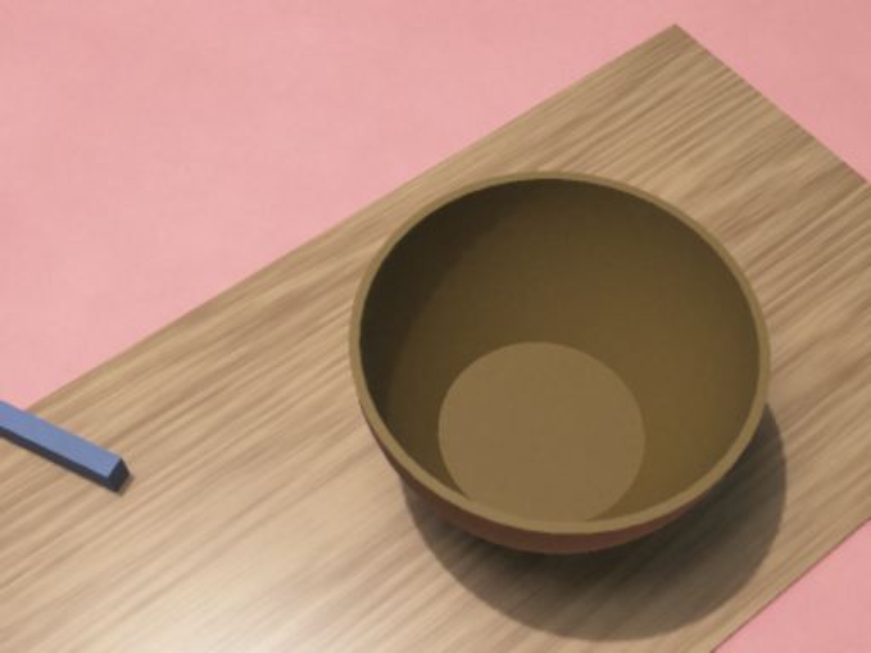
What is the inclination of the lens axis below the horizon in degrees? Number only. 58
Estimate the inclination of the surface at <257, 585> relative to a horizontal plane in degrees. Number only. 0
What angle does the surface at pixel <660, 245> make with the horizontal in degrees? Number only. 79
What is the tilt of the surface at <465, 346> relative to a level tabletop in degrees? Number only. 57
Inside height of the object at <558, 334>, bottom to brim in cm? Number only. 6.6
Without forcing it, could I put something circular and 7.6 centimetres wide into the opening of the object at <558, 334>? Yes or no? yes
